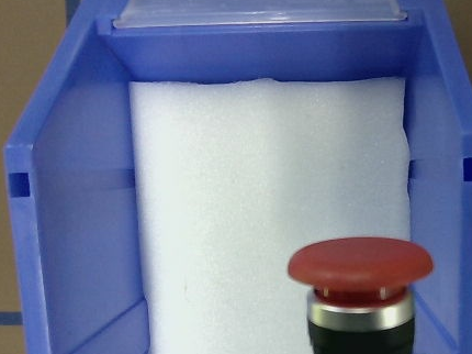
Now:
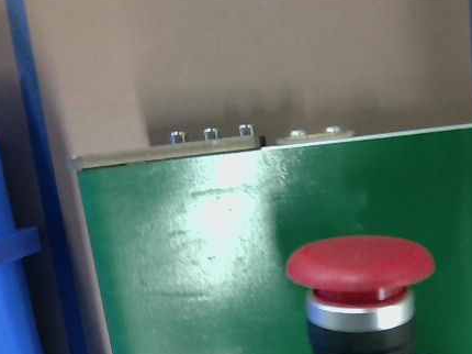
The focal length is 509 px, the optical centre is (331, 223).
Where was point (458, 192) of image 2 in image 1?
out of view
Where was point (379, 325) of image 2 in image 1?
moved
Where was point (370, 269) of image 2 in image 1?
moved
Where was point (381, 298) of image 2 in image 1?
moved
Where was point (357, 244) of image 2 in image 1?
moved
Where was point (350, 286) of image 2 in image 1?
moved
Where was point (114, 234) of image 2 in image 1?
out of view
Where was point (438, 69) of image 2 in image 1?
out of view
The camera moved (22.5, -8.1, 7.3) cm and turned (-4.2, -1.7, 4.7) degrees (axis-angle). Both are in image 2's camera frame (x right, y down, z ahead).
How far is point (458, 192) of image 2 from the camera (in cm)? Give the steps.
In image 1: out of view, so can't triangulate
Estimated depth ≈ 20.1 cm
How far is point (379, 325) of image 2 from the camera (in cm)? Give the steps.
In image 1: it moved, so can't triangulate
Estimated depth ≈ 13.3 cm
